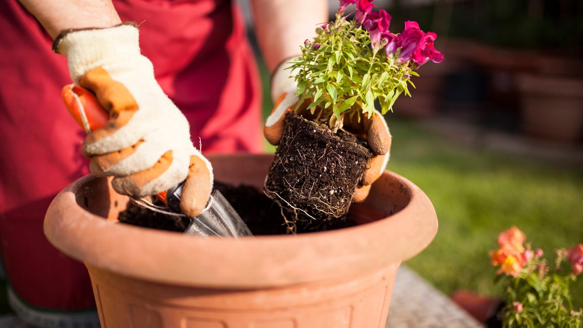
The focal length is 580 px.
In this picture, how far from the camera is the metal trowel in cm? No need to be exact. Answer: 68 centimetres
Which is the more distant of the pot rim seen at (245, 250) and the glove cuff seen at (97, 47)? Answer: the glove cuff
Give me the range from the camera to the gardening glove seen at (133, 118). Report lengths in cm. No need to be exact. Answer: 61 centimetres
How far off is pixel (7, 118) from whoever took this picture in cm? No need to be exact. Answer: 87 centimetres
